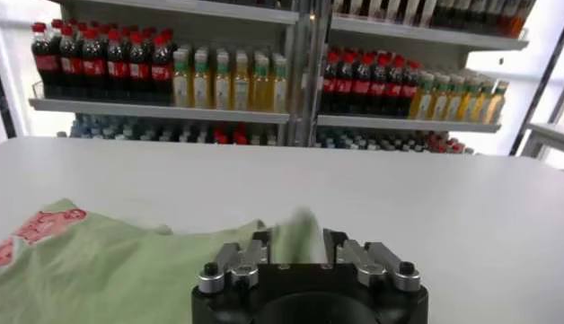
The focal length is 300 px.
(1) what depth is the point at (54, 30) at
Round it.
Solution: Approximately 98 cm.
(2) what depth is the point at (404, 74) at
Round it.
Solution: Approximately 120 cm.
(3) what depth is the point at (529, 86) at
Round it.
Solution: Approximately 181 cm.
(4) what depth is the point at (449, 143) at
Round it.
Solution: Approximately 139 cm.
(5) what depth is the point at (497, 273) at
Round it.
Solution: Approximately 35 cm.
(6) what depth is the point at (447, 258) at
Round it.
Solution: Approximately 36 cm.
